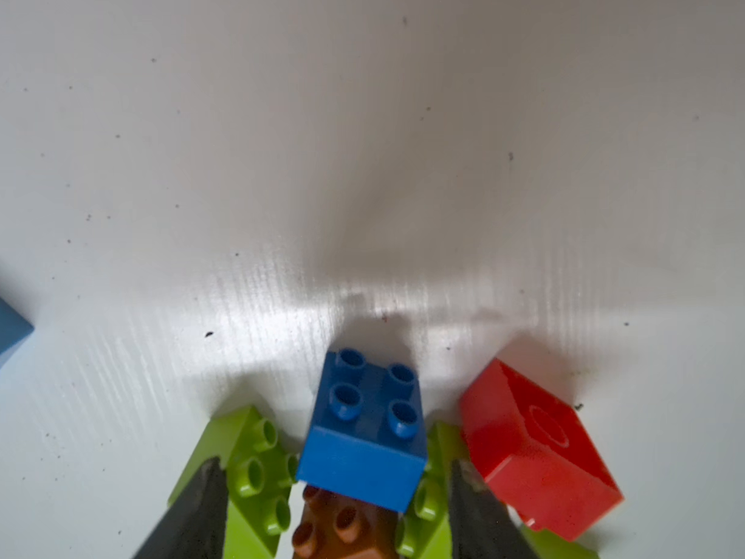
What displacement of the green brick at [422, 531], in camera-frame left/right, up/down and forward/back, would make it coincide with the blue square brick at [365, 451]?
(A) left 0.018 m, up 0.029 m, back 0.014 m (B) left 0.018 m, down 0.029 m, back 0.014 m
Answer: A
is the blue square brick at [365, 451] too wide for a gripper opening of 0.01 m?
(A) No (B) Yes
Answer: B
